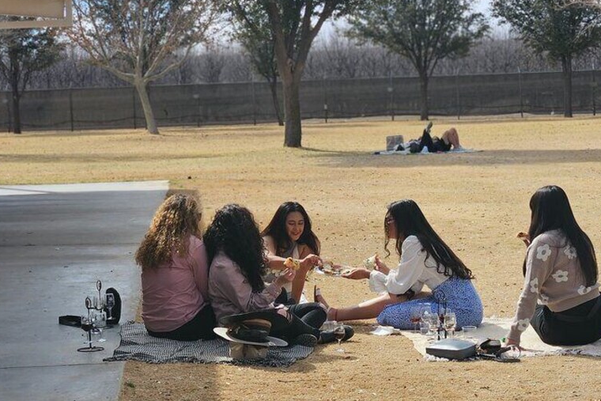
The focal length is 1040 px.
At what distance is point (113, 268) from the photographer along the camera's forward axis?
1000 cm

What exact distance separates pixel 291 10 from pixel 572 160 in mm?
10846

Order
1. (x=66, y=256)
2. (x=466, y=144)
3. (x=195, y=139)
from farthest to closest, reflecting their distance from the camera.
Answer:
(x=195, y=139)
(x=466, y=144)
(x=66, y=256)

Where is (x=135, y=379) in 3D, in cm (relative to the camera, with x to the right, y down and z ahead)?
(-96, 104, 604)

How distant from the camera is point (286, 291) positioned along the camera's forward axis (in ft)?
26.1

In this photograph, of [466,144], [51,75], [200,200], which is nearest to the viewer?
[200,200]

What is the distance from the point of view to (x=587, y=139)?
98.8 ft

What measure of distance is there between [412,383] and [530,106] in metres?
51.7

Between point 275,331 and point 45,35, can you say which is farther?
point 45,35

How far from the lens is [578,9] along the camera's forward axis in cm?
4858

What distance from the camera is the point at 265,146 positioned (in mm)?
33293

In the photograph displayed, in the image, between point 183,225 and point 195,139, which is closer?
point 183,225

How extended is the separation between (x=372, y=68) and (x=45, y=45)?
29631mm

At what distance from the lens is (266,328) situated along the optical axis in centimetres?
666

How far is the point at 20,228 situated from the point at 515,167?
11.7 m

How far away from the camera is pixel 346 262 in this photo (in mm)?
11066

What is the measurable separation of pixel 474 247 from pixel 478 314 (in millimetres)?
4158

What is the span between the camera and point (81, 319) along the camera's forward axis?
23.9 ft

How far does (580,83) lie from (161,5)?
74.8 feet

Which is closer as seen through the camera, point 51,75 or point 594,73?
point 594,73

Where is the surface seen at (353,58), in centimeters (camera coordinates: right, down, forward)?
(385, -1043, 7637)

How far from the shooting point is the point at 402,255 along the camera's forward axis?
25.2 feet

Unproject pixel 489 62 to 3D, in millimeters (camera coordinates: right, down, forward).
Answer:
(13791, -10061, 76177)
